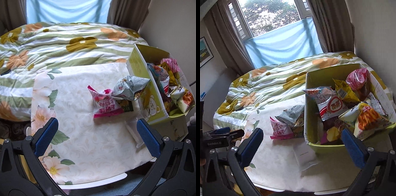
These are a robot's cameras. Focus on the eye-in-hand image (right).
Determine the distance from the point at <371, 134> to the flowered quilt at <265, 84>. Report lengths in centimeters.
116.7 cm.

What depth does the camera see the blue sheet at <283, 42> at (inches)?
56.8 in.

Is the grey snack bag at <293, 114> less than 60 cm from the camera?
Yes.

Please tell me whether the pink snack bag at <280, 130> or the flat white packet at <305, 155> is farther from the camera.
The pink snack bag.

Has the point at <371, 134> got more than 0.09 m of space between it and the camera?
Yes.

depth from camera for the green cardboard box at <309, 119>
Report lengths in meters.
0.275 m.

